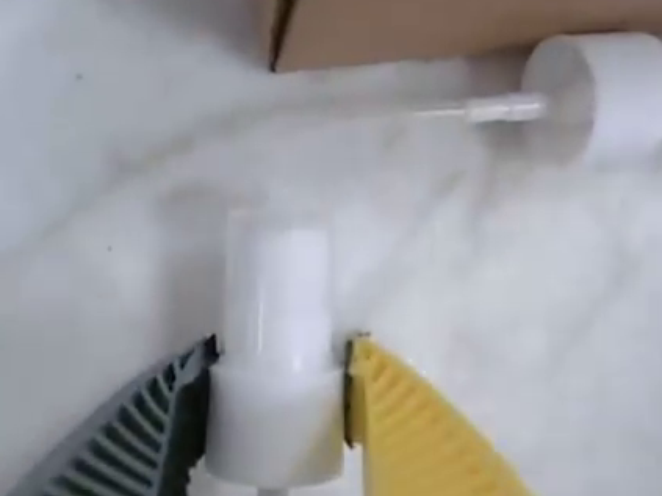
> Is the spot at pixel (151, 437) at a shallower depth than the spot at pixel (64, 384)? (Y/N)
Y
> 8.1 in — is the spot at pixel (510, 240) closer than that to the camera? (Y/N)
Y
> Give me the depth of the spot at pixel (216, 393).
4.6 in
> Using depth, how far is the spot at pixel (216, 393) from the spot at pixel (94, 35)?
2.9 in
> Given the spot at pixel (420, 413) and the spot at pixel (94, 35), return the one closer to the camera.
the spot at pixel (420, 413)
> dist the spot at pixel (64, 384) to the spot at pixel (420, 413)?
2.5 in
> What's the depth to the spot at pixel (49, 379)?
5.0 in
